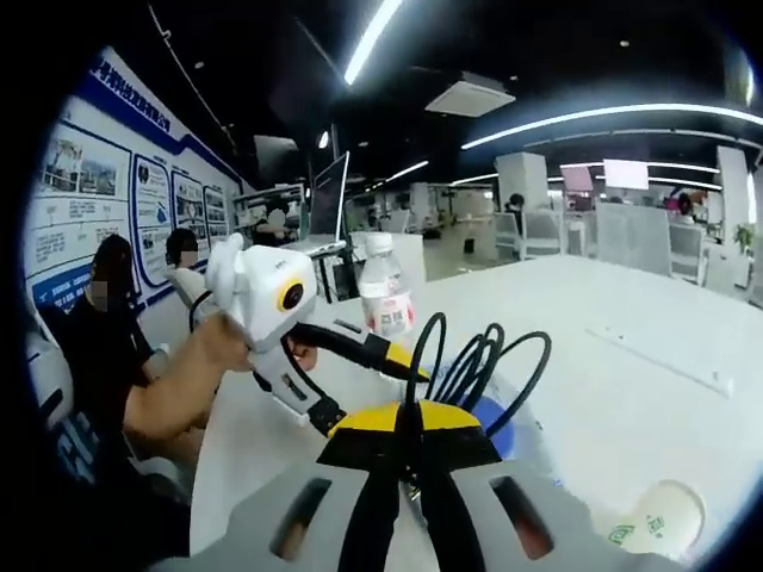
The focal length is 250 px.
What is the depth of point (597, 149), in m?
3.196
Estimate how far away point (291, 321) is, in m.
0.185
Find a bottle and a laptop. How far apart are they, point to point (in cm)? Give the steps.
Bottle: pixel (383, 286), depth: about 27.5 cm
Laptop: pixel (329, 223), depth: about 65.5 cm
Gap in the image plane: about 26.0 cm
Depth gap = 65.5 - 27.5 = 38.0 cm
Total distance = sqrt(gap in the image plane^2 + depth gap^2) = sqrt(26.0^2 + 38.0^2) = 46.0 cm
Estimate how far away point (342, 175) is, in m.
0.590
